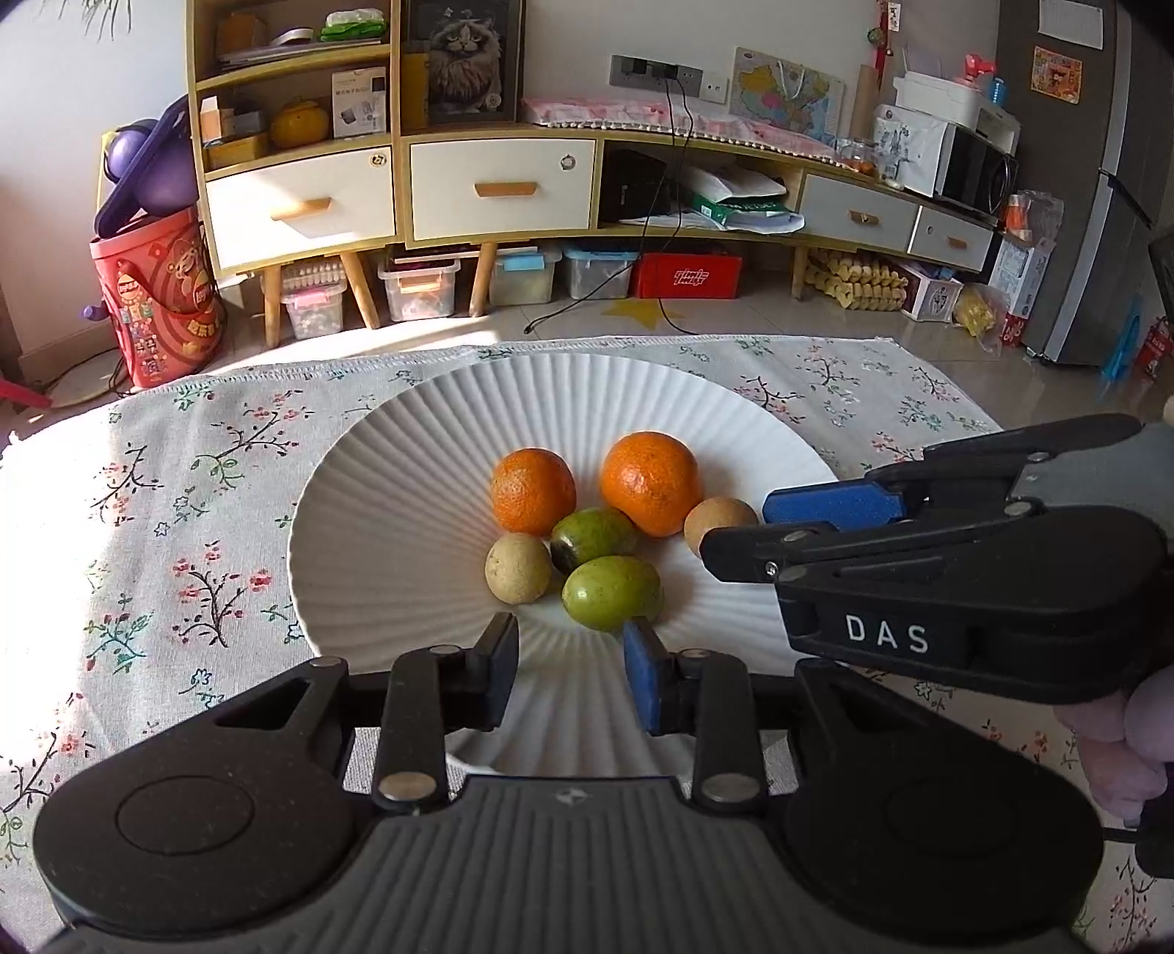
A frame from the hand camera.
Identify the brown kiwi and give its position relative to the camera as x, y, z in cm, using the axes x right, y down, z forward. 5.1, 0.7, 18.5
